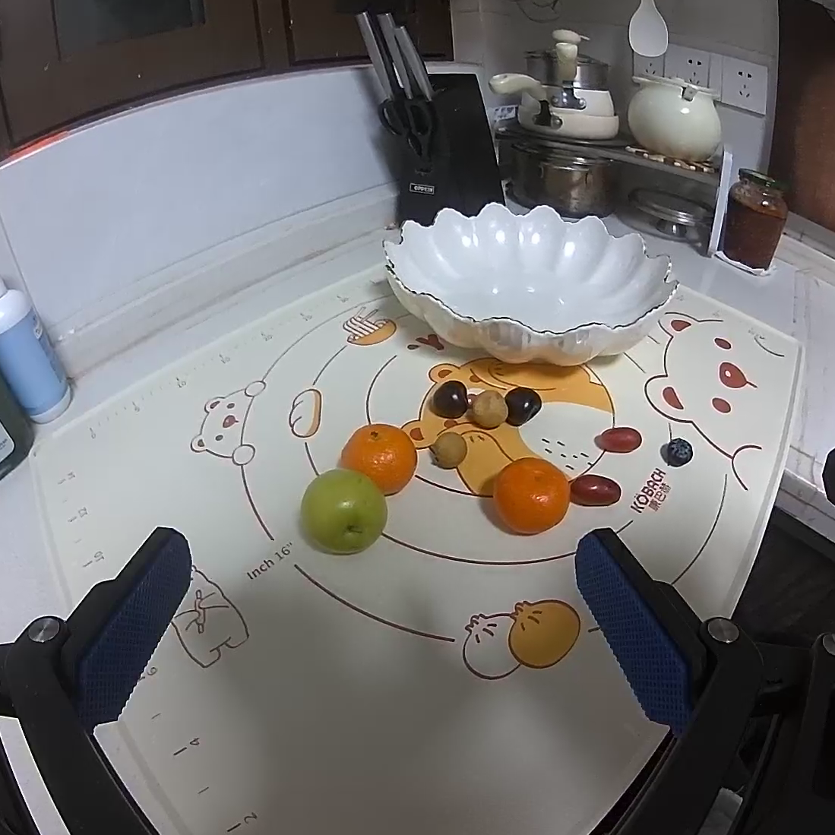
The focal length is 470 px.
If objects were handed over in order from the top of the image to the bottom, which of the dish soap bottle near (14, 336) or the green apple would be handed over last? The green apple
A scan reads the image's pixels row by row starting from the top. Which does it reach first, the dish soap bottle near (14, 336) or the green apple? The dish soap bottle
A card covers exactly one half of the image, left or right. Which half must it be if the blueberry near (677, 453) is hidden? Right
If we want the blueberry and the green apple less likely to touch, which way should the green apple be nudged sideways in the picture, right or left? Left
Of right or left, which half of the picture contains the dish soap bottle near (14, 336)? Left
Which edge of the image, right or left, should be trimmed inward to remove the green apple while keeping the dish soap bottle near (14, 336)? Right
